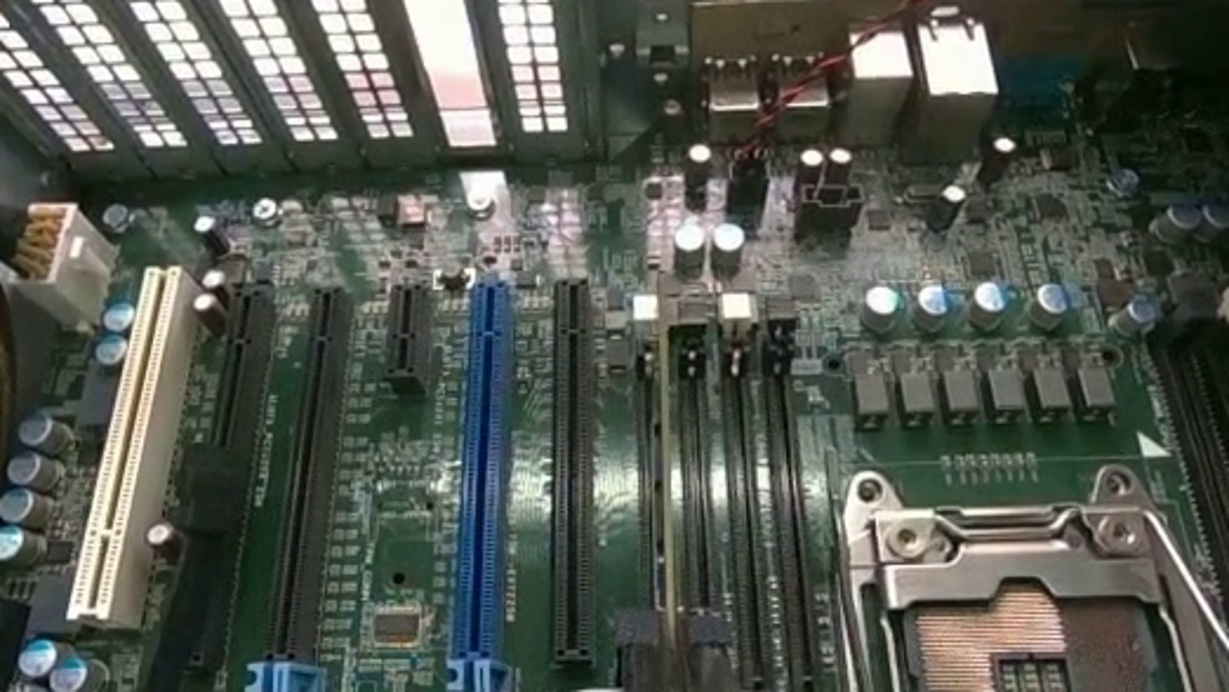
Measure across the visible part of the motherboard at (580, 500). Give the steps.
Real span ~ 26.9 cm
Opposite edges: (27, 523), (1187, 476)
Span in pixels = sqrt((1187 - 27)**2 + (523 - 476)**2) = 1161 px
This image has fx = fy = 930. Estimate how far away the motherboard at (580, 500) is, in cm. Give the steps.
Depth = focal length * real span / span in pixels = 930 * 26.9 / 1161 = 21.5 cm
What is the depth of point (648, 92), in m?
0.252
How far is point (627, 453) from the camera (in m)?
0.219
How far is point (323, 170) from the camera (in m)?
0.258
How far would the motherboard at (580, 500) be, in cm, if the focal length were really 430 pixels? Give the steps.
Depth = focal length * real span / span in pixels = 430 * 26.9 / 1161 = 10.0 cm
